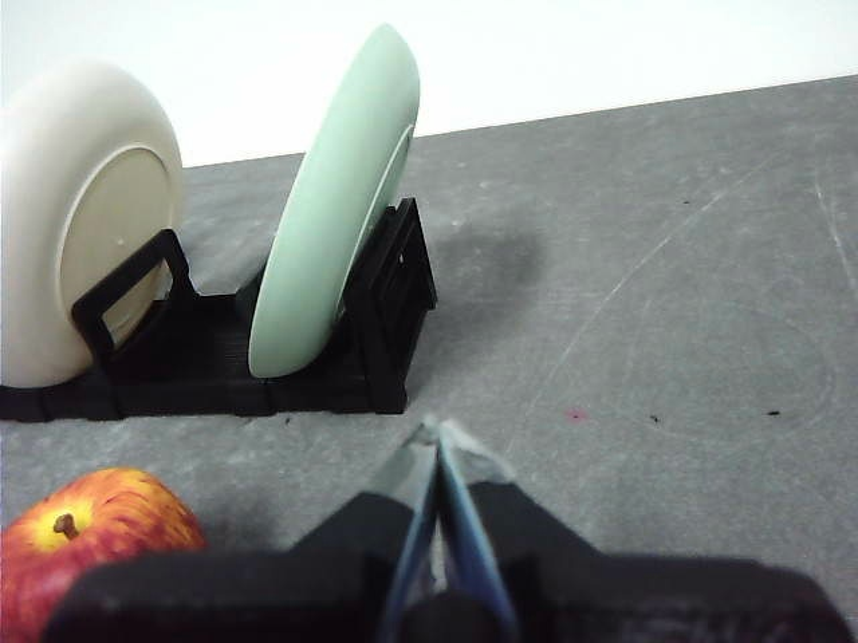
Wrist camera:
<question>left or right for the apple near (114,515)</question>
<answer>Confirmed: left.</answer>
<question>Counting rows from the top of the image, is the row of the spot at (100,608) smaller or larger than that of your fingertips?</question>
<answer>The row number is larger for the spot at (100,608).</answer>
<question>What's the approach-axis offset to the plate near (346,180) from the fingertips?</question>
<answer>Still 13.9 cm.</answer>
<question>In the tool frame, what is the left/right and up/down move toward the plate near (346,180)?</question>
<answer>It's 3.8 cm left and 3.6 cm up in the gripper's frame.</answer>
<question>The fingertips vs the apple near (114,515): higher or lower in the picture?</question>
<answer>In the picture, the fingertips appear higher than the apple near (114,515).</answer>
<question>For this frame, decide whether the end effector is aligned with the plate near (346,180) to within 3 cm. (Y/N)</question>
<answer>N</answer>
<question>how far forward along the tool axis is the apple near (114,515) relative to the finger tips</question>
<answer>Around 5.6 cm to go.</answer>
